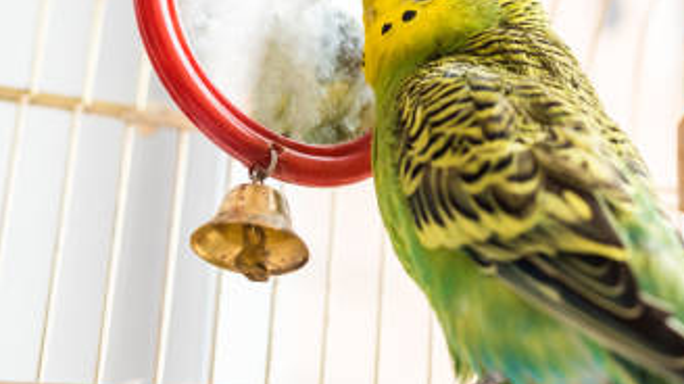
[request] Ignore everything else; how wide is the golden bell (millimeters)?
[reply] 23 millimeters
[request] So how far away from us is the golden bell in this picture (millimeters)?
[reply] 362 millimeters
